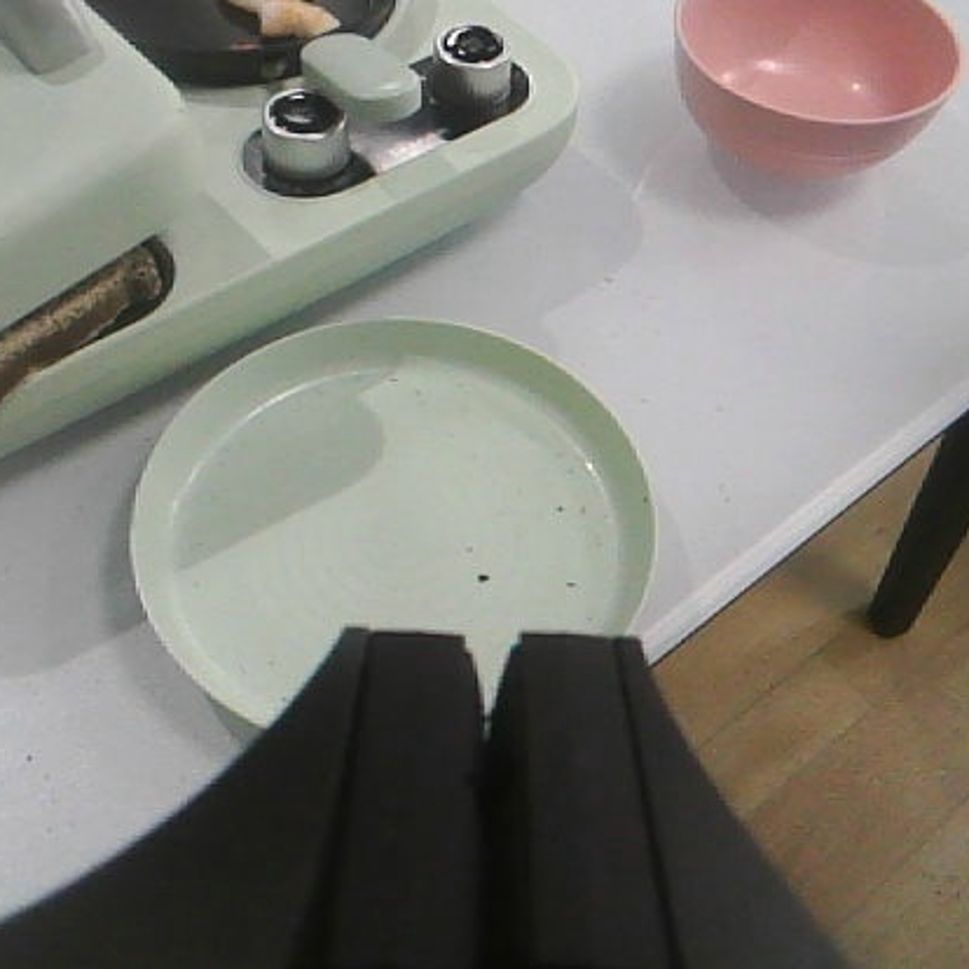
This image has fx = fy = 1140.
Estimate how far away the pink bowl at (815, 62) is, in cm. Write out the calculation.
Actual span ≈ 13.2 cm
Edges: (679, 65), (958, 65)
Span in the image = 958 - 679 = 279 px
Distance = focal length * actual span / span in the image = 1140 * 13.2 / 279 = 53.9 cm
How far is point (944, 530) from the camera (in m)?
1.11
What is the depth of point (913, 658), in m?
1.30
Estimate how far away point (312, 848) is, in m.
0.08
